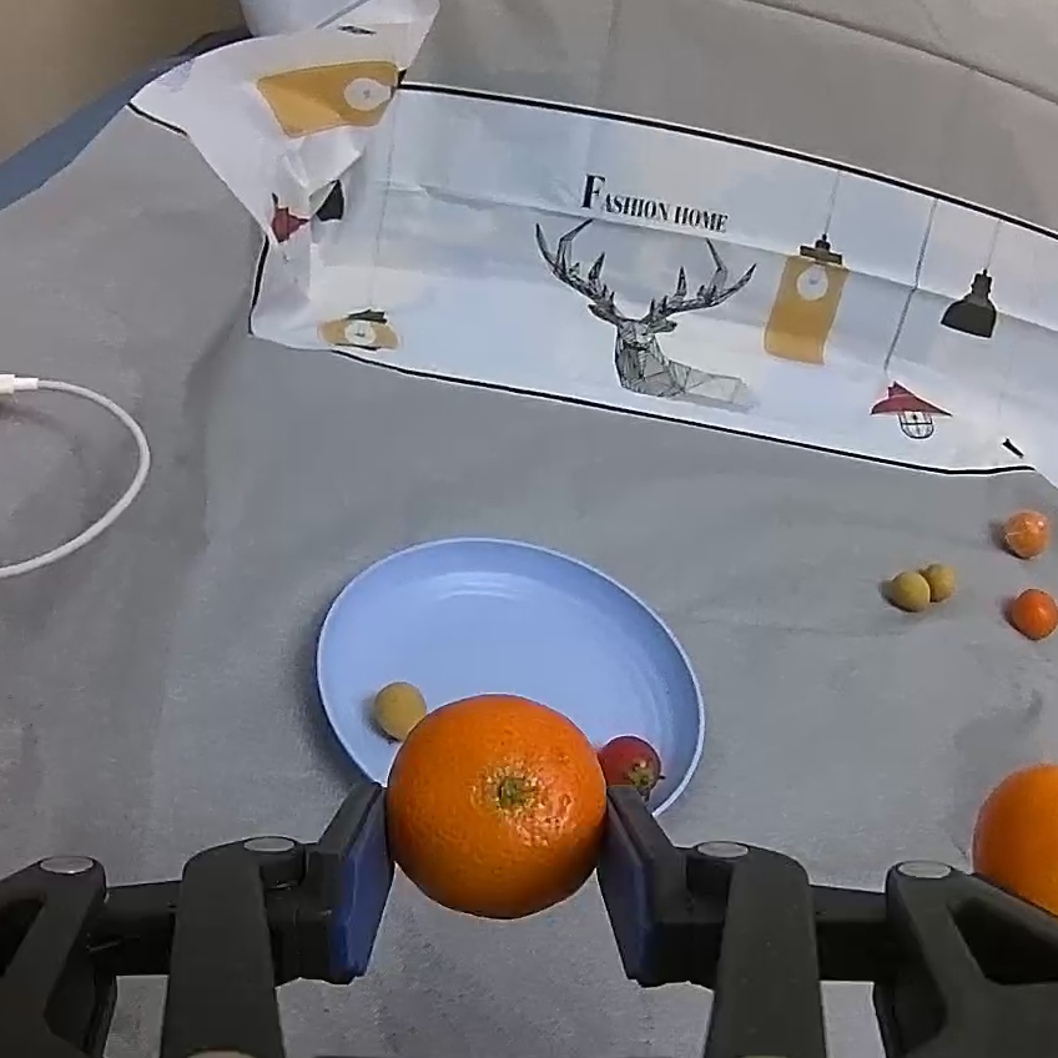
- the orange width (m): 0.032
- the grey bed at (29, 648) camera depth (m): 0.322
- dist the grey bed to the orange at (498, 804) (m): 0.265
